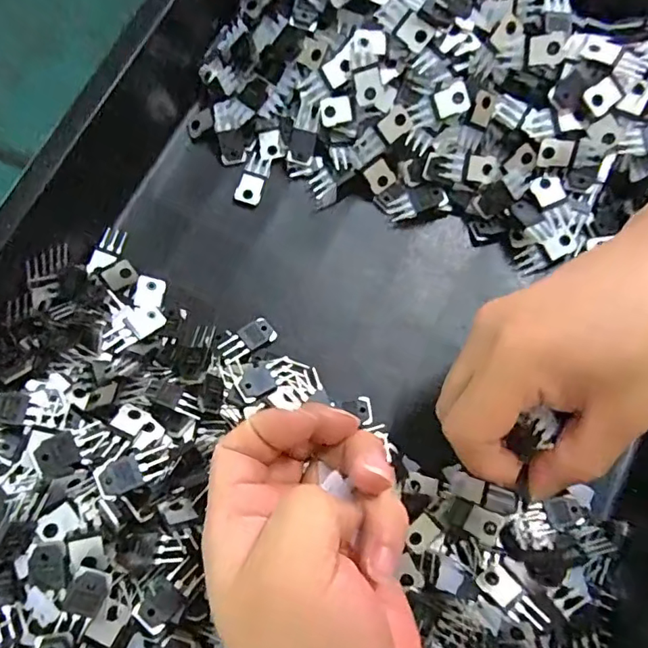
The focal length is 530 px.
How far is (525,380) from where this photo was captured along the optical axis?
0.215 meters

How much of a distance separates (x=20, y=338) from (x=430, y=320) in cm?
22.8

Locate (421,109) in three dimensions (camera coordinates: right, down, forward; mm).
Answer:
(55, -123, 326)

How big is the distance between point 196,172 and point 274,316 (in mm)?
106

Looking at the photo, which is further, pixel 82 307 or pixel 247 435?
pixel 82 307

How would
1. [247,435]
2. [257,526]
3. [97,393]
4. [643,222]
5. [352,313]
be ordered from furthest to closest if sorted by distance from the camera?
[352,313], [97,393], [643,222], [247,435], [257,526]

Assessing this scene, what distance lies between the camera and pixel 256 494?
0.201 metres

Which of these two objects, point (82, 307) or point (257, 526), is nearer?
point (257, 526)

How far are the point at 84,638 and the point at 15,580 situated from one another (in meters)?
0.040

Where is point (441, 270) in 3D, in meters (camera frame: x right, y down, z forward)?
(0.070, -0.031, 0.335)

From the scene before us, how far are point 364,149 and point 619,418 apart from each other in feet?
0.666

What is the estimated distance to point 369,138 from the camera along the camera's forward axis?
0.328 meters

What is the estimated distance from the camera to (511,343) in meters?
0.218

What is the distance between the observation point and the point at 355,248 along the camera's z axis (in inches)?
13.24

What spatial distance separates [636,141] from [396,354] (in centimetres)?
17.8

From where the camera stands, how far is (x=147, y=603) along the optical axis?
8.83 inches

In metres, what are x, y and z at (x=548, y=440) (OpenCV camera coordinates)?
(0.095, 0.050, 0.234)

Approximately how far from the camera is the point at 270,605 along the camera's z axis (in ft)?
0.516

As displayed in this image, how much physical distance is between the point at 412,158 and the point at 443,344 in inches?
4.50

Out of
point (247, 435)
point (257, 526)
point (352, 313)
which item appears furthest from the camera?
point (352, 313)

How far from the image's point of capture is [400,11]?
12.36 inches

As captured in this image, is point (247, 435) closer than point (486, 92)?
Yes

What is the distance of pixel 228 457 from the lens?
21.1cm
